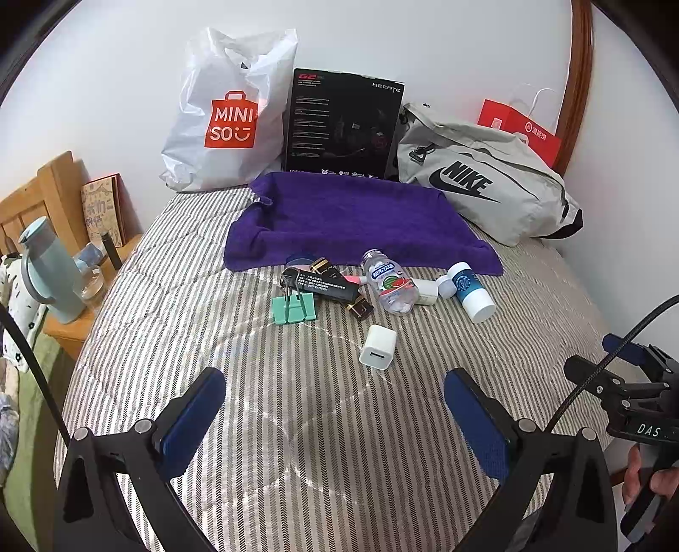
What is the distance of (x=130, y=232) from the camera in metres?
0.603

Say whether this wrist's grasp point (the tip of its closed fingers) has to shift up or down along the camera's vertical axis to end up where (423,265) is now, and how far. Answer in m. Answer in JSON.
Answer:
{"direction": "up", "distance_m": 0.075}

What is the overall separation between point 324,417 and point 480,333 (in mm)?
205

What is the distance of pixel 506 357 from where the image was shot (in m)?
0.248

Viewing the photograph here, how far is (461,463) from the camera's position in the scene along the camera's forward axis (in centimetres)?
16.9

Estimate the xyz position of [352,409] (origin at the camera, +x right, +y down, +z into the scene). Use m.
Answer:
(0.014, 0.094, 0.200)

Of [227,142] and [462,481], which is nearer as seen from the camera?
[462,481]

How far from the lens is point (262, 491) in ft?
0.472

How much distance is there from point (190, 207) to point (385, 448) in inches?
17.91

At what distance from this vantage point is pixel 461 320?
28.3 centimetres

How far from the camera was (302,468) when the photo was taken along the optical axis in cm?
16.2

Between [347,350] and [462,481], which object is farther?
[347,350]

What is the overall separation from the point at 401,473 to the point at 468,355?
14.4 cm

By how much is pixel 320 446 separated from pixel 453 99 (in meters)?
0.705

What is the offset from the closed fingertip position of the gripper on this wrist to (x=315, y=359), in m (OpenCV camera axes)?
(-0.018, 0.023, 0.098)

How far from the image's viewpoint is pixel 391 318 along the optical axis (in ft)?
0.903

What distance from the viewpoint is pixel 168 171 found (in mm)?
383

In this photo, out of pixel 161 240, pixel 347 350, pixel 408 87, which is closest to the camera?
pixel 347 350

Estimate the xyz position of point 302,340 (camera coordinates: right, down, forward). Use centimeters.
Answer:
(-3.1, 4.3, 24.3)

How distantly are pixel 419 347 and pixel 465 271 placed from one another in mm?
122

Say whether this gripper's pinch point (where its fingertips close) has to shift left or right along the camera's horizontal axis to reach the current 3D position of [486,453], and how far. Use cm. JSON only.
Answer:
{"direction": "right", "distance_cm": 5.1}

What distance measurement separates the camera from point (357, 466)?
0.167 m

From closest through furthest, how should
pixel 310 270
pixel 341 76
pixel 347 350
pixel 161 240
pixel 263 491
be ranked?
pixel 263 491, pixel 347 350, pixel 310 270, pixel 161 240, pixel 341 76

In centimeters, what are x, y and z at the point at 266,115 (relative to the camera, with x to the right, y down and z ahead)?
(-11.6, -30.0, 35.0)

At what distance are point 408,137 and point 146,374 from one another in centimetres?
57.7

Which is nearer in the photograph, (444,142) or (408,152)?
(444,142)

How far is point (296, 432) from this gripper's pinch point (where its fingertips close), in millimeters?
93
